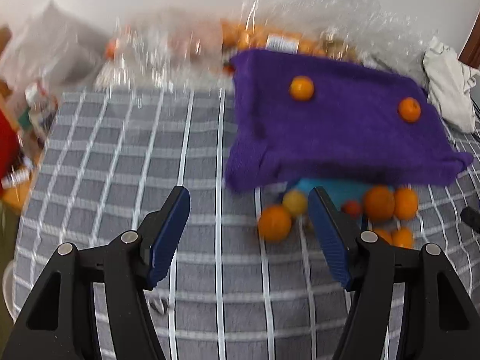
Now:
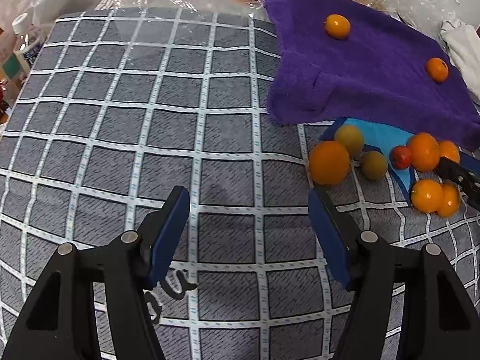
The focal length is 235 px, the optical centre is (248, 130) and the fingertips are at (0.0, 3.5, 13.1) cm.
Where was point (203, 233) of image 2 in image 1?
[179, 275]
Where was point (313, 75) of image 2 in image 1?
[259, 158]
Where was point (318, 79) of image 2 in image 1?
[263, 161]
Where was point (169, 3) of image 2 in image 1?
[153, 84]
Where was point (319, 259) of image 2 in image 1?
[265, 294]
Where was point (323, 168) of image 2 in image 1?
[269, 229]
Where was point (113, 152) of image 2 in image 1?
[116, 218]
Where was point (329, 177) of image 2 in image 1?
[274, 236]
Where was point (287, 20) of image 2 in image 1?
[248, 98]
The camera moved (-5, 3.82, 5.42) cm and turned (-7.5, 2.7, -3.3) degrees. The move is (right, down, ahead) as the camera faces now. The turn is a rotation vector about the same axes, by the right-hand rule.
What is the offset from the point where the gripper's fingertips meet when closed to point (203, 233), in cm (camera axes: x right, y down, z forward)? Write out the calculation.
Match in image 1: (179, 275)
Lens distortion: too large to triangulate
Estimated depth ≈ 13.6 cm
Right of the camera ≈ -2.9 cm
Down from the camera ≈ 6.5 cm
Offset = (right, down, depth) - fingertips = (-2.9, 6.5, 13.6) - (0.0, 3.5, 13.1) = (-2.9, 3.0, 0.5) cm
If I closed now, would that point be between the fingertips? no
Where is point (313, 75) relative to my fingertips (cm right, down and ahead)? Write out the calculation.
Match in image 1: (259, 158)
Lens distortion: small
Without the rotation = (259, 158) rotated by (7.5, -2.7, 3.3) degrees = (247, 127)
Disparity in x = 247 - 313 = -66 px
Pixels from centre = 247 - 248 = -1 px
Depth = (focal length × move right - pixels from centre × move ahead) / disparity = (235 × (-5) - (-1) × 5.42) / (-66) = (-1175 - (-5.42)) / (-66) = -1169.58 / (-66) = 17.7 cm
Right of the camera ≈ 5.1 cm
Down from the camera ≈ -4.3 cm
Offset = (right, down, depth) - fingertips = (5.1, -4.3, 17.7) - (0.0, 3.5, 13.1) = (5.1, -7.8, 4.6) cm
If I closed now, would that point be between the fingertips? no
